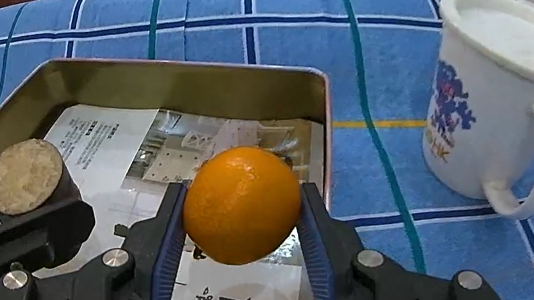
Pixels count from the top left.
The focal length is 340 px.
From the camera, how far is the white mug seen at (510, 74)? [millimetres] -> About 115 mm
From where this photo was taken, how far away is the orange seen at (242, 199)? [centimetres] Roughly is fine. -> About 10 cm
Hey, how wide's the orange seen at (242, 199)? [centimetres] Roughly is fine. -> About 4 cm
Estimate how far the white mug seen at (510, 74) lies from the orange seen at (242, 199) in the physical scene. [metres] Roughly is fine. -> About 0.12 m
